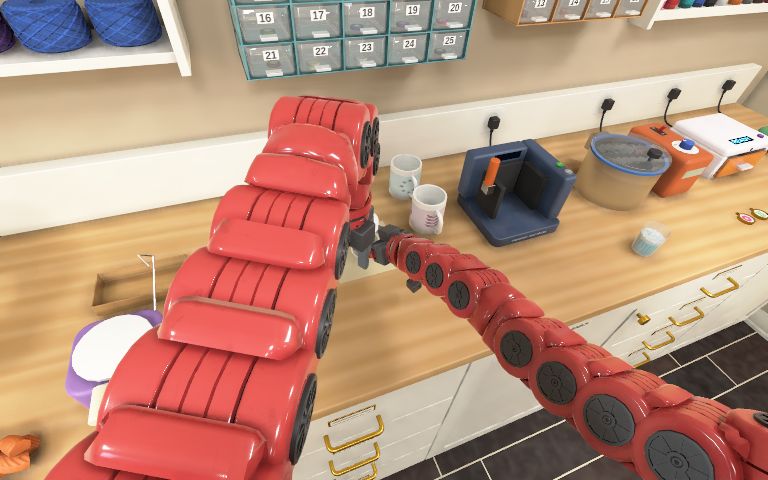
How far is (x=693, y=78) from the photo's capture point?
1.37 meters

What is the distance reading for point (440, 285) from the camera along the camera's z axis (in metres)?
0.57

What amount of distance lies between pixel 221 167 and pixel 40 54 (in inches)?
15.02

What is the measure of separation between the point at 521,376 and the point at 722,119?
1.35 metres

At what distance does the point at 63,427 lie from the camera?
1.926 feet

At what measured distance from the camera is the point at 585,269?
877 mm

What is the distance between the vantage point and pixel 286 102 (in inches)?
12.42

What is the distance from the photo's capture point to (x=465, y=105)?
1.10m

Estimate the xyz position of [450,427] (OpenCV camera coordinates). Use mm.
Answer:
(189, 534, 1063)

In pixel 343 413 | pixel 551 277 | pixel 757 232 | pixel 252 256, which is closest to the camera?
pixel 252 256

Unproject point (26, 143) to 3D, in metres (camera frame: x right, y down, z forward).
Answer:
(-0.748, -0.202, 0.781)

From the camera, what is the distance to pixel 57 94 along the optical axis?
743 mm

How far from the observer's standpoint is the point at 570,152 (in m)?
1.24

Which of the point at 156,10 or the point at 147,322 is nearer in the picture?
the point at 147,322

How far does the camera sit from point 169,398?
0.17 m

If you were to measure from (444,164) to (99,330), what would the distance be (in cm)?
92.7

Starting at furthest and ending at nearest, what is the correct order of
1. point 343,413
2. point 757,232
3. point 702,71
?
point 702,71
point 757,232
point 343,413

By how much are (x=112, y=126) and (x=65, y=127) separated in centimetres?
8.3

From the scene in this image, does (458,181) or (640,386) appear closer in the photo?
(640,386)

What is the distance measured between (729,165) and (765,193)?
0.14 metres

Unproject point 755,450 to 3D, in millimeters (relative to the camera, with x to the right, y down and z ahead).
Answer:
(289, 164, 290)

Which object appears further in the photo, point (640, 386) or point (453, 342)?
point (453, 342)

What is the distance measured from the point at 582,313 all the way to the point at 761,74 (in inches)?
65.16
